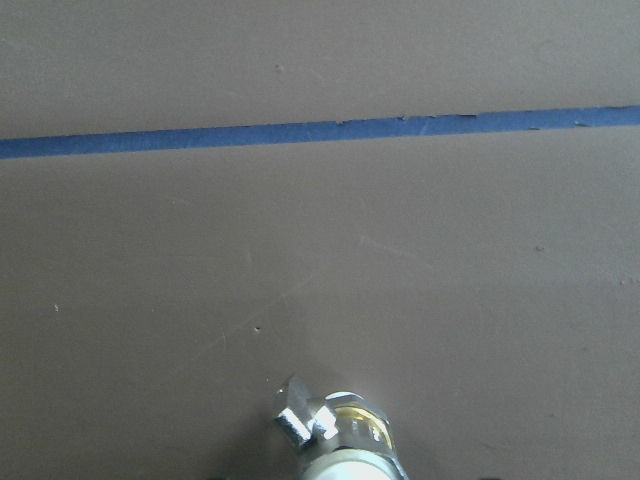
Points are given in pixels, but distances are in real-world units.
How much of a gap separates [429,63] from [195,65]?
0.118 meters

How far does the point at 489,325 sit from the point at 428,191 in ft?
0.239

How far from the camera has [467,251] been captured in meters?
0.231

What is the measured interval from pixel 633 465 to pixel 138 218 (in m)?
0.275

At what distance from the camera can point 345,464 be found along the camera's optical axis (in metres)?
0.153

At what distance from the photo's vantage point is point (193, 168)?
0.772 ft

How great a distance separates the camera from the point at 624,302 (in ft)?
0.752

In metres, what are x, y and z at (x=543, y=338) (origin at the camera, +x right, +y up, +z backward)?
(0.110, -0.047, -0.230)

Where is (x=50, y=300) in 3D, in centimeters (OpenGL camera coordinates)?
(-13.6, -2.9, -23.5)

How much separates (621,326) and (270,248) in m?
0.178

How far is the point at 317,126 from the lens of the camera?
0.234 m

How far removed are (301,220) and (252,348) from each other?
0.068m

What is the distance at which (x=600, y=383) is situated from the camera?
22.9 centimetres

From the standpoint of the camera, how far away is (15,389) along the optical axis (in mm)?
234

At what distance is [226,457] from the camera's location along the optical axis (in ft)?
0.758

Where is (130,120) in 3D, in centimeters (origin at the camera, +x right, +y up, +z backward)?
(-9.6, 6.2, -23.6)

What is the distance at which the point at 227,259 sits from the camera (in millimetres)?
234

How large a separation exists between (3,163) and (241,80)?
129mm
